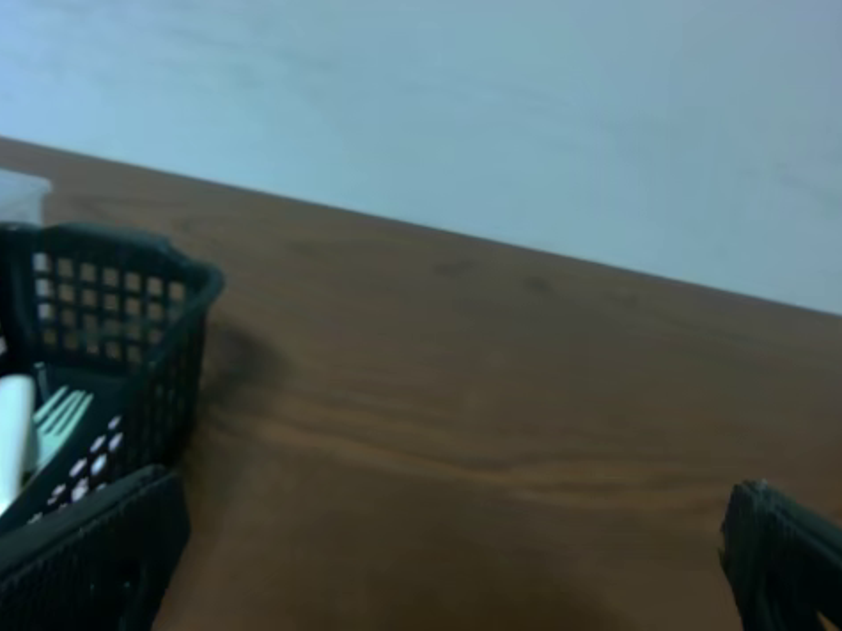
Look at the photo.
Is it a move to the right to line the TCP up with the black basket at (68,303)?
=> Nope
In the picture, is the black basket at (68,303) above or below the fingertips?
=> Above
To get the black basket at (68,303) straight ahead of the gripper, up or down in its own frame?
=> Down
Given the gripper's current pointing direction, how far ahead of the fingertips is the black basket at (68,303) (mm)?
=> 213 millimetres
